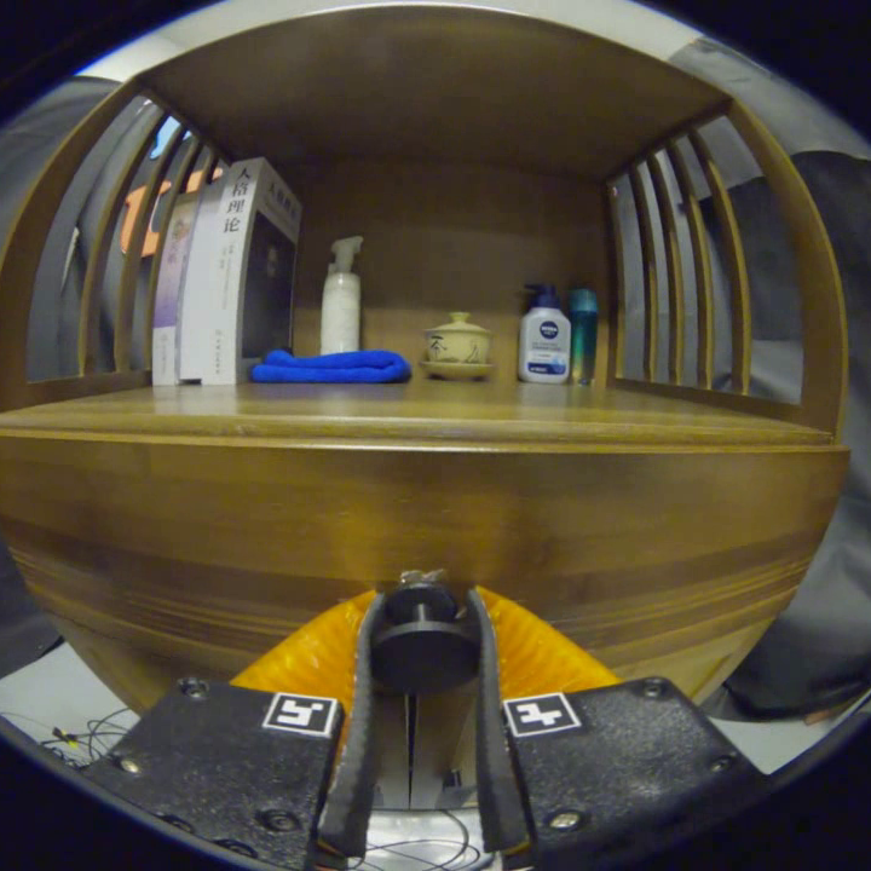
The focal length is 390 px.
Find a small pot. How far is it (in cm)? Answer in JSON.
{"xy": [456, 340], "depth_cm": 38.5}
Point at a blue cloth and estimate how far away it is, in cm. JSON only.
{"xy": [359, 367], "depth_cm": 33.0}
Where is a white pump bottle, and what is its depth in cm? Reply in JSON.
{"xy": [344, 292], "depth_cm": 40.1}
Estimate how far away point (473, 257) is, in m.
0.44
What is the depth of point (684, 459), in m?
0.13
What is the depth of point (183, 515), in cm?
12.5
